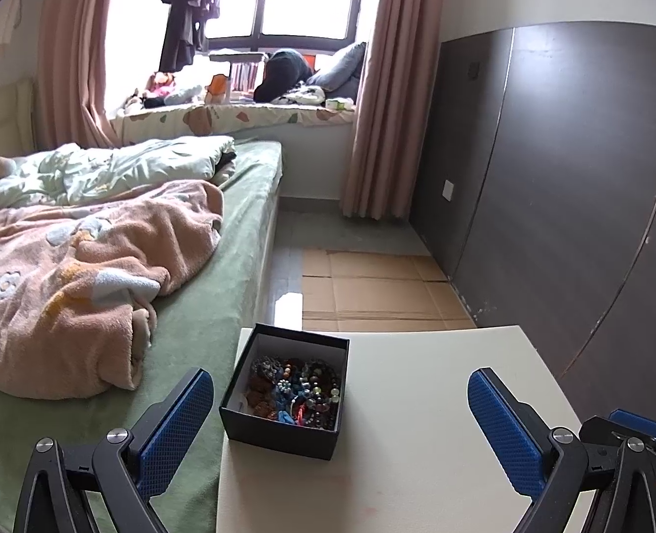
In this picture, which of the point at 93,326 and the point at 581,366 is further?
the point at 581,366

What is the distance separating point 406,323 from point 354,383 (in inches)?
31.71

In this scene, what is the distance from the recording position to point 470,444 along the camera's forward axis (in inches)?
10.40

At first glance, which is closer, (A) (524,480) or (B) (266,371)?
(A) (524,480)

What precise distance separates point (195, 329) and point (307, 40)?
8.463ft

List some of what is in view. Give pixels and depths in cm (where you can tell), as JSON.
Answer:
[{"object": "jewelry", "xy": [297, 392], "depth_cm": 28.2}, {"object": "green bed", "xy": [217, 293], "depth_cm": 44.9}, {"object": "white table", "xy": [436, 432], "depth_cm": 28.0}, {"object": "dark wardrobe panels", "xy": [584, 184], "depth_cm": 57.7}, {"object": "peach blanket", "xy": [64, 283]}, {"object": "black box", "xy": [282, 440], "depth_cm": 23.5}]

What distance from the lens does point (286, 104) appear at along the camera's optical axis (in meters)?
1.624

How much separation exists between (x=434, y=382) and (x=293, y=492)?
213mm

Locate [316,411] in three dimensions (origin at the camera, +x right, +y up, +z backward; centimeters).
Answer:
(-1.2, -13.6, -26.4)

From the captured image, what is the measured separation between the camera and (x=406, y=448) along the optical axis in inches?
10.40

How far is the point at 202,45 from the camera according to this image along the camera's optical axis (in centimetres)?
166.8

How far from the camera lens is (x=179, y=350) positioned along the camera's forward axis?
34.0 centimetres

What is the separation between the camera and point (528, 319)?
2.634 ft

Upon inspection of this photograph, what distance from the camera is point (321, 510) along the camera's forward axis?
0.666 ft

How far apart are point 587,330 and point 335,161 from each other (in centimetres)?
151.7

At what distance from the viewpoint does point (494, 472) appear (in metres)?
0.230

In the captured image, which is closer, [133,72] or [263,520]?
[263,520]

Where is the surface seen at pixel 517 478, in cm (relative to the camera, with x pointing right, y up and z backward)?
(5.4, -6.0, -5.9)
